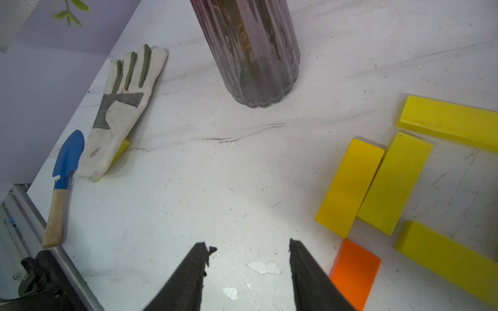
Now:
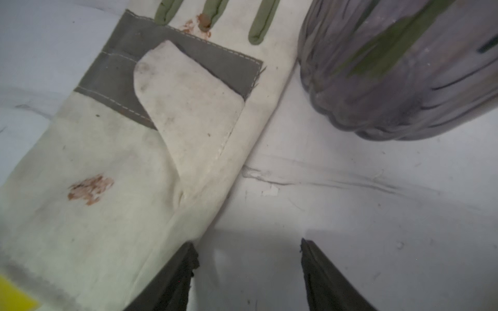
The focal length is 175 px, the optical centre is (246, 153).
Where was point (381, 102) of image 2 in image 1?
[254, 94]
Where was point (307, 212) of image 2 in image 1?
[248, 150]
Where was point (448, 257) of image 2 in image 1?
[311, 146]
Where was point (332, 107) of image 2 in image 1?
[246, 102]
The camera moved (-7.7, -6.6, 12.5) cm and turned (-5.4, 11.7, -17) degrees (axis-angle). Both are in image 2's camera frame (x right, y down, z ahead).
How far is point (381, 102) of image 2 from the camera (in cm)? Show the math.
In image 1: (254, 94)
Lens distortion: small
Without the rotation = (254, 94) rotated by (5.4, -11.7, 17) degrees = (238, 75)
Shift in x = 238 - 381 = -143 px
Pixels from centre = 238 - 246 = -8 px
Depth = (focal length * move right - pixels from centre * move ahead) / shift = (175 * (-7.7) - (-8) * 12.5) / (-143) = (-1347.5 - (-100)) / (-143) = -1247.5 / (-143) = 8.7 cm
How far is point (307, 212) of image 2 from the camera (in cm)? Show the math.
In image 1: (248, 150)
Lens distortion: small
Without the rotation = (248, 150) rotated by (5.4, -11.7, 17) degrees = (216, 129)
Shift in x = 216 - 307 = -91 px
Pixels from centre = 216 - 246 = -30 px
Depth = (focal length * move right - pixels from centre * move ahead) / shift = (175 * (-7.7) - (-30) * 12.5) / (-91) = (-1347.5 - (-375)) / (-91) = -972.5 / (-91) = 10.7 cm
